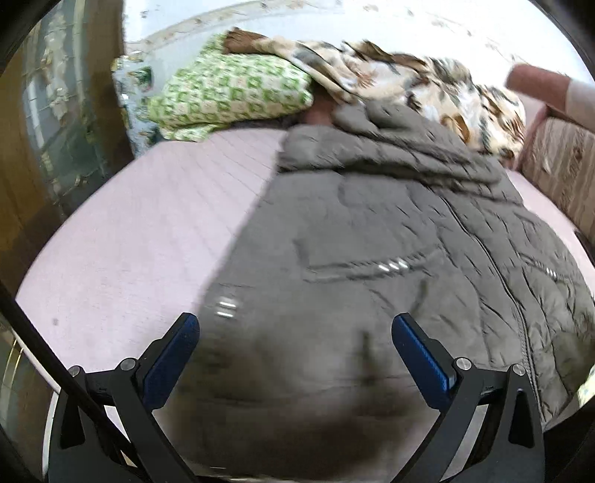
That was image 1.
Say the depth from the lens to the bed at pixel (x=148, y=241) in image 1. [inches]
9.8 inches
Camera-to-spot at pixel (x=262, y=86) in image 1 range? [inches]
19.0 inches
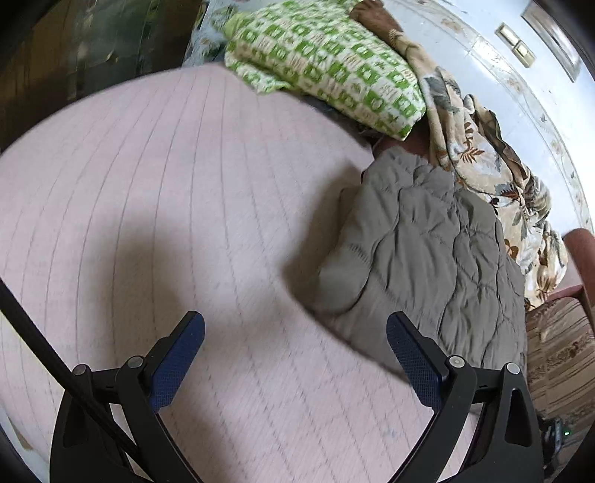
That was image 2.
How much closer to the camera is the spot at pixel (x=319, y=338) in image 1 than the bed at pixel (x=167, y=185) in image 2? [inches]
3.0 inches
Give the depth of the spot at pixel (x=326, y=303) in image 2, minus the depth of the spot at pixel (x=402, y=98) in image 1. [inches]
-13.3 inches
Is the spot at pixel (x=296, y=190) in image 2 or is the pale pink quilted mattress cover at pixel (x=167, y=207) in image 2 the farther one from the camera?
the spot at pixel (x=296, y=190) in image 2
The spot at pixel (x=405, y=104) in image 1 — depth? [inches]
20.3 inches
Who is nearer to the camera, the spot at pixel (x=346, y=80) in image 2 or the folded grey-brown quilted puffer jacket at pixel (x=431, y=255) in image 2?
the folded grey-brown quilted puffer jacket at pixel (x=431, y=255) in image 2
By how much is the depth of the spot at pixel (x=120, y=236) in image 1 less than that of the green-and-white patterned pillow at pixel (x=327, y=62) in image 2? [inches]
3.3 inches
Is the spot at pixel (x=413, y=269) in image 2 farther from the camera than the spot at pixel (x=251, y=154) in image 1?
no
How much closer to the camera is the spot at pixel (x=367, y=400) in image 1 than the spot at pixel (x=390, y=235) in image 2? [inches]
3.5 inches
